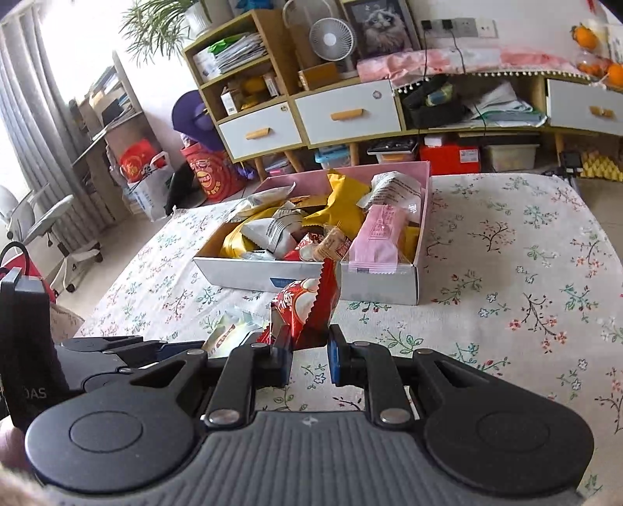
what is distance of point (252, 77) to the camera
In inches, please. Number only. 42.9
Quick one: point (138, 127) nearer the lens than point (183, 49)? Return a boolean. false
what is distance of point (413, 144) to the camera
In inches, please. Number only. 37.3
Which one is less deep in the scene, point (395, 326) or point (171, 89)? point (395, 326)
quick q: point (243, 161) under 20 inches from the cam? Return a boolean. false
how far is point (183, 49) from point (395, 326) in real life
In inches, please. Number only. 52.6
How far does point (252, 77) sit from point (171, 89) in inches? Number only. 25.0
